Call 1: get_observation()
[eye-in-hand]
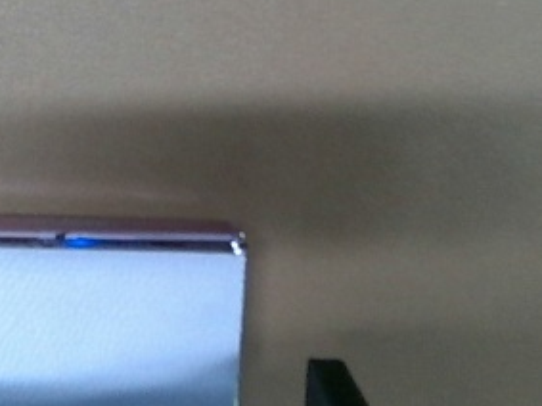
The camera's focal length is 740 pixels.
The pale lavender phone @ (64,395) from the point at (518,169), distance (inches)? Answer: 4.3 inches
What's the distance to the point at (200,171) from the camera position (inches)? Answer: 6.5 inches
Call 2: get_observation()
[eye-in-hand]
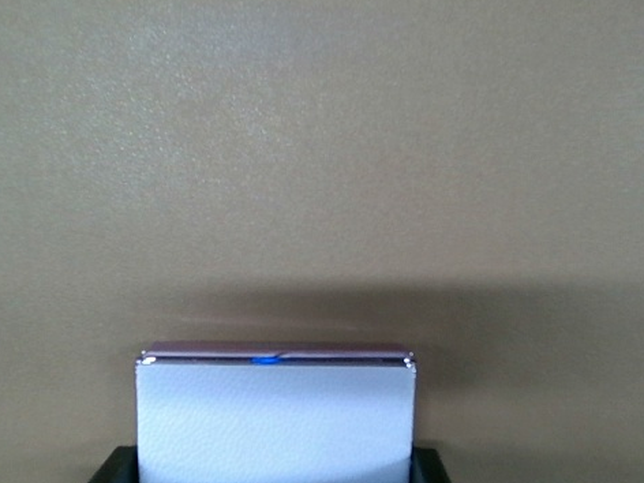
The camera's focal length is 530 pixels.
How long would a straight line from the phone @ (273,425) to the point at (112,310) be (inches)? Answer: 2.3 inches
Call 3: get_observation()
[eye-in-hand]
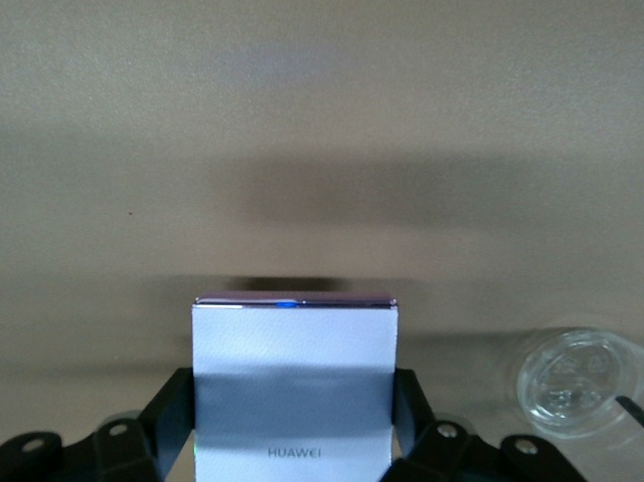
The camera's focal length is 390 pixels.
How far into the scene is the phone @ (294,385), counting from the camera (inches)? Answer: 5.6 inches
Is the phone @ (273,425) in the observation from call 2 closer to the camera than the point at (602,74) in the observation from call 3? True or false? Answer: True
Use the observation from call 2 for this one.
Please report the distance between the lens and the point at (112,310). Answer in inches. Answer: 6.0 inches
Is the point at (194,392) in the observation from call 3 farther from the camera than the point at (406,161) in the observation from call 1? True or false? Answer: False
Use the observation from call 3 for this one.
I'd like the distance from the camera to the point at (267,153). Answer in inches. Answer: 6.2 inches
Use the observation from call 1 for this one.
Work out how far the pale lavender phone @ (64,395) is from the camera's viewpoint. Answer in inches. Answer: 6.1 inches
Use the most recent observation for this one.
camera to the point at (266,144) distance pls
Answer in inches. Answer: 6.2 inches
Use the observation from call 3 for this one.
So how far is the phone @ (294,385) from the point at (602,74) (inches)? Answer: 6.9 inches
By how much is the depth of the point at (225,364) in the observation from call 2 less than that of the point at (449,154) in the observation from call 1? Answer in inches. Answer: 1.4 inches
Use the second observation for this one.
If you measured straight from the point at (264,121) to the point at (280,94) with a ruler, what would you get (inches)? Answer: 0.3 inches
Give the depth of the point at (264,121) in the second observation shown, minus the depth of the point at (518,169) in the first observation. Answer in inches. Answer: -1.0 inches
